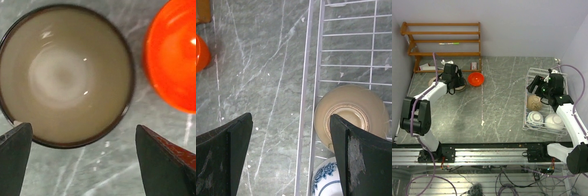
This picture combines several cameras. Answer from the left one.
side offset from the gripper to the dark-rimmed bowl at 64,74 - left 0.024m
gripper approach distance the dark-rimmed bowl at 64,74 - 0.088m
